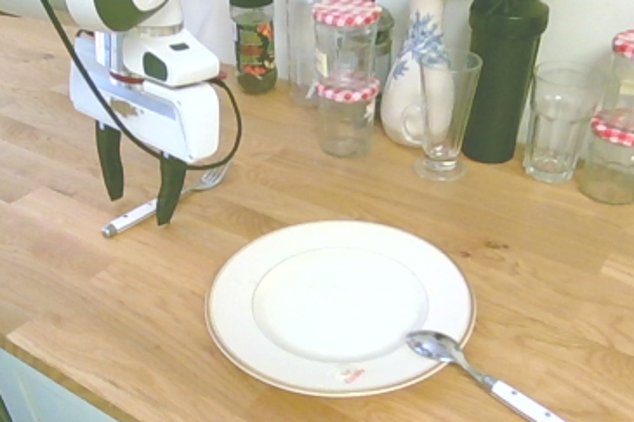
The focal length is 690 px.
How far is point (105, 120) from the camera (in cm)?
75.4
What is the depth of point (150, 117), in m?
0.71
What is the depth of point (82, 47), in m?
0.73
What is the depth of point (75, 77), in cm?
75.6
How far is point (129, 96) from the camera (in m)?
0.72
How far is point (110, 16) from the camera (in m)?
0.57
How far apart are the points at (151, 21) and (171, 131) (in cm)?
10.4
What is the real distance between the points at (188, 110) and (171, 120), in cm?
3.4
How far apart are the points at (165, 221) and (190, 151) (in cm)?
11.5
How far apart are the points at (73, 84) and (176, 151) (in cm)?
16.5
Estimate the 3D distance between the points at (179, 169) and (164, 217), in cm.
6.2
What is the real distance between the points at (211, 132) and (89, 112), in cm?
16.5
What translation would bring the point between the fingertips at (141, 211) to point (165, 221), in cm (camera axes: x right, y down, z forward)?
3.5, 1.5, -3.0
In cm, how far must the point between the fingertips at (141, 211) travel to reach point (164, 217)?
5.2
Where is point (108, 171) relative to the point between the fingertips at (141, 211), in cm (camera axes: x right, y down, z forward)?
-3.6, -4.5, -0.9
